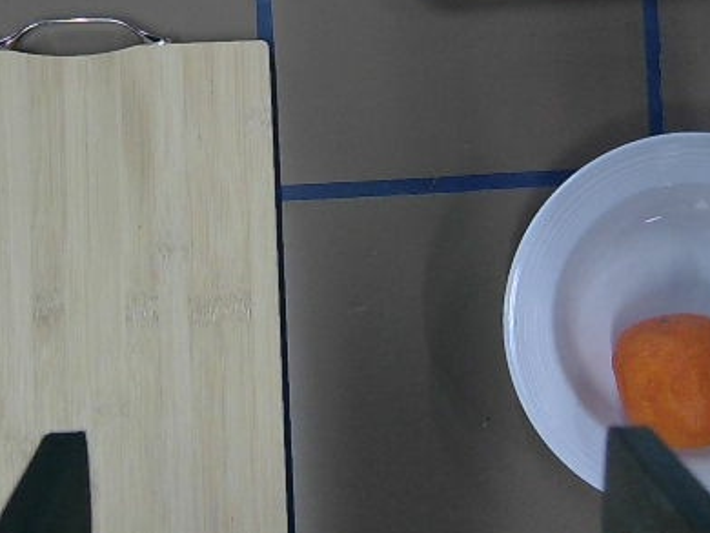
Q: How far away does the plate @ [541, 319] sit from the point where this was shot? In mm, please. Roughly is fine. Spell it out.
A: five hundred eight millimetres
Q: how far left or right do the fingers have to go to be in line with the plate @ [541, 319]
In mm, please. Roughly is fine. Spell it out.
A: one hundred fifty-one millimetres right
